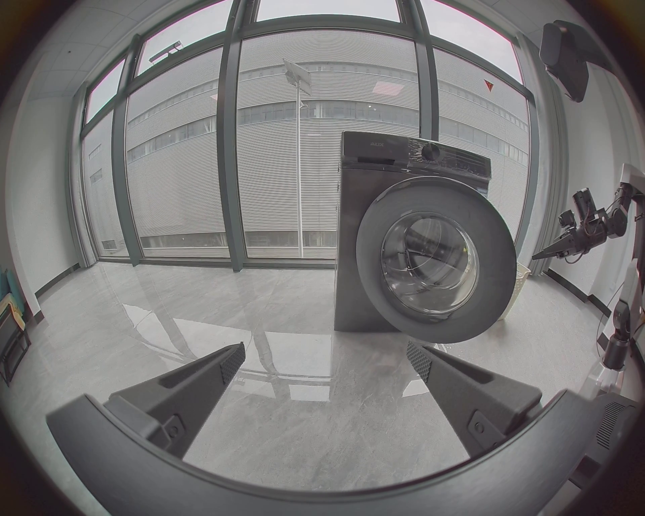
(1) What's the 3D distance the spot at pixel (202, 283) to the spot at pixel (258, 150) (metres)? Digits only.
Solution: 1.104
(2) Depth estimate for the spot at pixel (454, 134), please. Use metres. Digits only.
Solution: 0.939
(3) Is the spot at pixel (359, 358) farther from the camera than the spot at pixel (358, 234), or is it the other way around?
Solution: spot at pixel (359, 358)
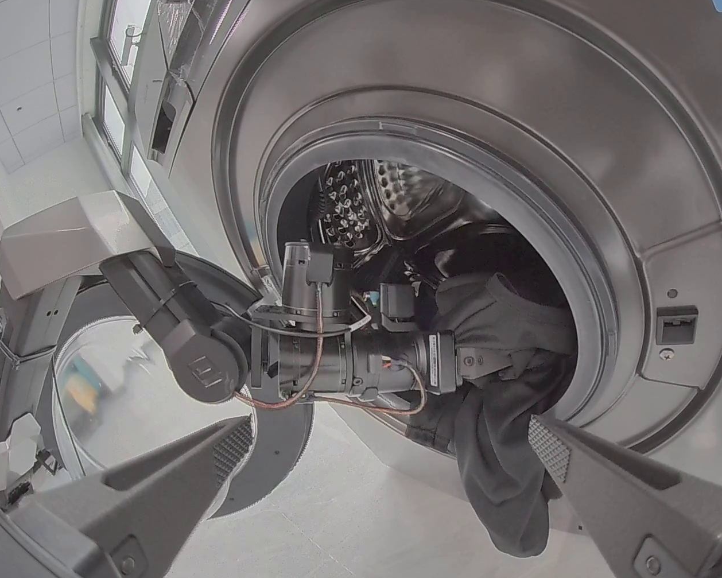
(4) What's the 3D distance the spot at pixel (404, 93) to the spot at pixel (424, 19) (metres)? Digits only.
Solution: 0.037
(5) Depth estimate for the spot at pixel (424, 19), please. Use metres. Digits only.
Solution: 0.093
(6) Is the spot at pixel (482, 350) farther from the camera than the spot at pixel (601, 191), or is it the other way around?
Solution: spot at pixel (482, 350)
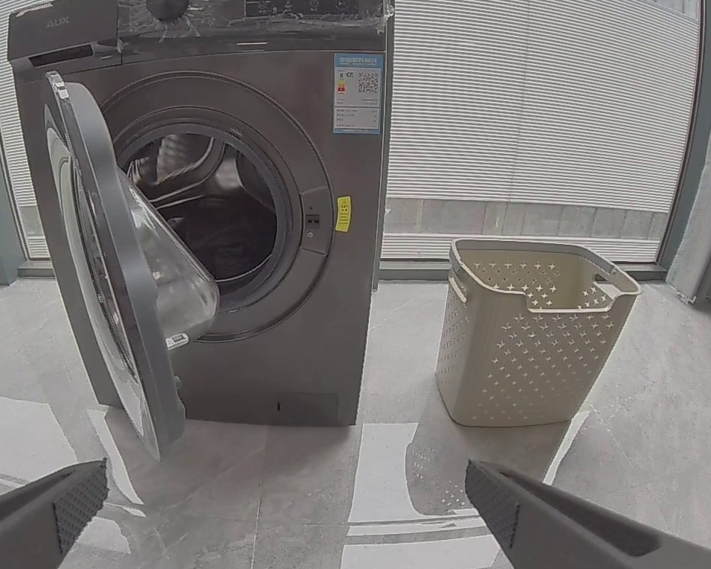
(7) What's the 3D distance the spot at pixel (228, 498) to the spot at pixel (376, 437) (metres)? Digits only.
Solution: 0.329
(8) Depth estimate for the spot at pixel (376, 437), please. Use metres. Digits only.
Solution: 0.805
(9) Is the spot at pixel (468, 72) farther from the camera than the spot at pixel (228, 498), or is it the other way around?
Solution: spot at pixel (468, 72)
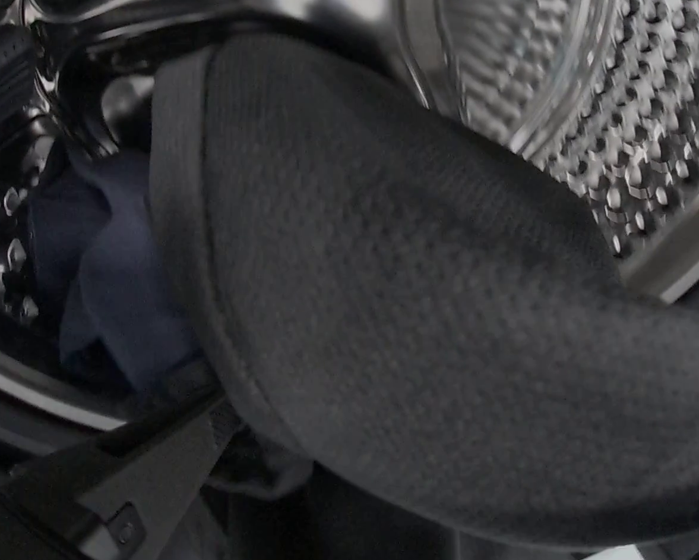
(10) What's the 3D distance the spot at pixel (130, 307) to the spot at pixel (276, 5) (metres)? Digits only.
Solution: 0.180
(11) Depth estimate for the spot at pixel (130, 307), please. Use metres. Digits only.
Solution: 0.099
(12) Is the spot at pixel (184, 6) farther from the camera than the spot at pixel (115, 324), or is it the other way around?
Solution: spot at pixel (184, 6)
